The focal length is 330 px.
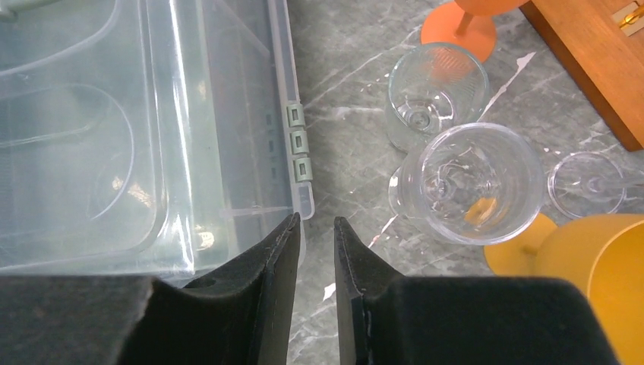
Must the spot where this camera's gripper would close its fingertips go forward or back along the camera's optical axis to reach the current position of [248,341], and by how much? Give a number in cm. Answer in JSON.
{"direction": "back", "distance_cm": 8.9}

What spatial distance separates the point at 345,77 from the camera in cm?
35.0

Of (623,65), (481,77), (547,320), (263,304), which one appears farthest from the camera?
(623,65)

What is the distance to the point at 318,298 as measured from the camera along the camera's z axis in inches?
13.31

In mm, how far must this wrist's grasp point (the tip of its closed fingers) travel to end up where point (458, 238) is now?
68

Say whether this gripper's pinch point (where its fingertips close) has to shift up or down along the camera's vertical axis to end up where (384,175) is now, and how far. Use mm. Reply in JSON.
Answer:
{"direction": "up", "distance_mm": 24}

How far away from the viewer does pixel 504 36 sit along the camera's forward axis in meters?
0.333

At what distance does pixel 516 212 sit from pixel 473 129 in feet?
0.146

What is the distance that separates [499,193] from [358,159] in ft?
0.620

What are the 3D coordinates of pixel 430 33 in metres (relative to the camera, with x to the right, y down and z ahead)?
(0.107, -0.153, 0.341)

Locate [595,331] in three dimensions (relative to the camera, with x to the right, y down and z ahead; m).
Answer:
(0.026, 0.014, 0.031)

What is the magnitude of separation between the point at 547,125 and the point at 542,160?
0.116 ft

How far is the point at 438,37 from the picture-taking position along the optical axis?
0.339 m

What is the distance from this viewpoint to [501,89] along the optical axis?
1.082 ft

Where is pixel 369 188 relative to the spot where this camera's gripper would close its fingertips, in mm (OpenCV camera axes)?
(48, -10, 190)

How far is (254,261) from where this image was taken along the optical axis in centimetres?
9.1

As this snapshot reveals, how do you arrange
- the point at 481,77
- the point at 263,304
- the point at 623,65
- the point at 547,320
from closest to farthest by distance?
the point at 547,320, the point at 263,304, the point at 481,77, the point at 623,65

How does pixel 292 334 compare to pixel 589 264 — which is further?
pixel 292 334

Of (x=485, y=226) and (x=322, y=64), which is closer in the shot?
(x=485, y=226)

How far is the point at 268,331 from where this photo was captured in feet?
0.247

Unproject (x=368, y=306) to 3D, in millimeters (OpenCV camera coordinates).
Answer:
(5, 17, 43)

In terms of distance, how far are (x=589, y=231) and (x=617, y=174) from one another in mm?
187

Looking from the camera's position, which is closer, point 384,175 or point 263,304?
point 263,304

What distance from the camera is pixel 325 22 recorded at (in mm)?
357

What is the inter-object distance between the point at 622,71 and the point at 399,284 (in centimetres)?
39.2

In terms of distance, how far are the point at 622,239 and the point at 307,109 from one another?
0.279m

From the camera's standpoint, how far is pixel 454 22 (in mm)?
338
